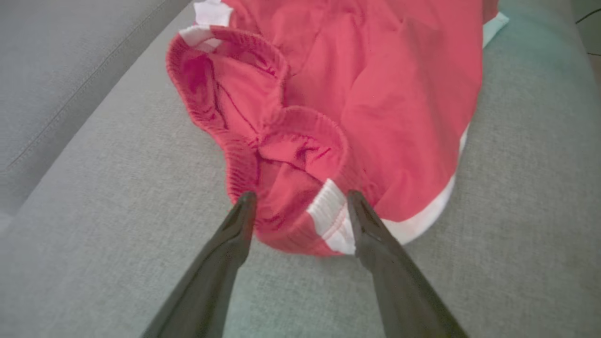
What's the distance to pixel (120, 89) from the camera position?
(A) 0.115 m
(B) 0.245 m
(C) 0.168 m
B
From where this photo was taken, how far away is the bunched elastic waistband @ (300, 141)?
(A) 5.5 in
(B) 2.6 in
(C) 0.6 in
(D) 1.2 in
A
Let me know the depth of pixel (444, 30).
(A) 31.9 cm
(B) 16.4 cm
B
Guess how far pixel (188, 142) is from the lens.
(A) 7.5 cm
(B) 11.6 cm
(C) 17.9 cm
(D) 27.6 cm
C
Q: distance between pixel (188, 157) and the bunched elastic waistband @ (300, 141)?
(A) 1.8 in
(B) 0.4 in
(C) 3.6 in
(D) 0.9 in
C
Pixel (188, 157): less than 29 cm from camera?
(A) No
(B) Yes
B
